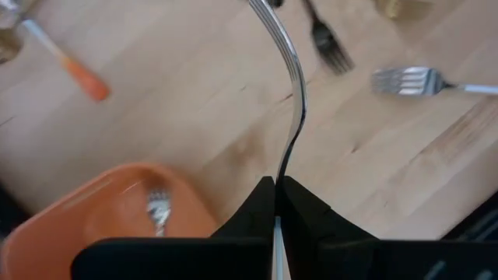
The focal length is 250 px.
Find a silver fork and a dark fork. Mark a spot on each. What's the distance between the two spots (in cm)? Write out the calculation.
Silver fork: pixel (407, 81), depth ≈ 24.9 cm
Dark fork: pixel (332, 53), depth ≈ 26.3 cm
Difference across the image ≈ 7.8 cm
Depth difference = 26.3 - 24.9 = 1.4 cm
Total distance = √(difference across the image² + depth difference²) = √(7.8² + 1.4²) = 7.9 cm
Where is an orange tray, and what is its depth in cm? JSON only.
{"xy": [99, 213], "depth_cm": 25.1}
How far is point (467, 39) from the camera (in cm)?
27.1
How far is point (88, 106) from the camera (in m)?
0.254
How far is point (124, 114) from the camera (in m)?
0.256
